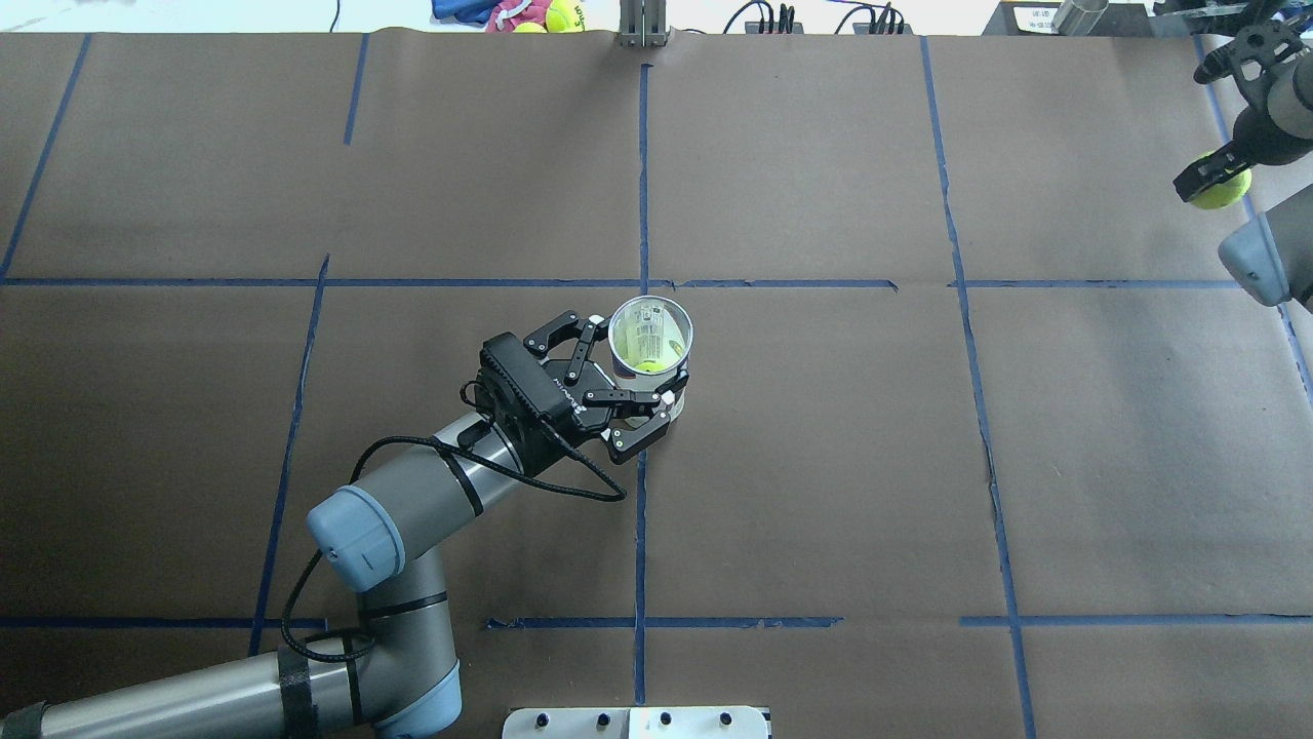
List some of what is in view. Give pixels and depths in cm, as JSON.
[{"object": "pink cloth", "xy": [509, 14], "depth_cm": 115.7}, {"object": "small metal cylinder", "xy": [1076, 16], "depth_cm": 106.4}, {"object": "blue cloth", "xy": [469, 13], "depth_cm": 117.7}, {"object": "aluminium frame post", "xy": [642, 23], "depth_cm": 99.2}, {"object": "tennis balls beside cloth", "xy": [561, 15], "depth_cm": 111.3}]
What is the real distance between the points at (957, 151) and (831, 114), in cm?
17.7
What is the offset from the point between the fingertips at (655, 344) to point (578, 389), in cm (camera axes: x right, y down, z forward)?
-6.8, 4.1, -5.0
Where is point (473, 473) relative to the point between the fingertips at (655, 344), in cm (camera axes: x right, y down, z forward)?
-14.0, 10.4, -12.4
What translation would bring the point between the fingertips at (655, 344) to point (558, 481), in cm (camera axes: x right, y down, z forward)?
-11.2, 15.2, 13.8
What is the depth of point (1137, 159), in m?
0.973
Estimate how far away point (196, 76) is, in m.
0.999
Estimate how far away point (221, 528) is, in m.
0.787
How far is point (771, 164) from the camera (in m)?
0.965
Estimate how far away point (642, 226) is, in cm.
92.8
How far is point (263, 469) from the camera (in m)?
0.814
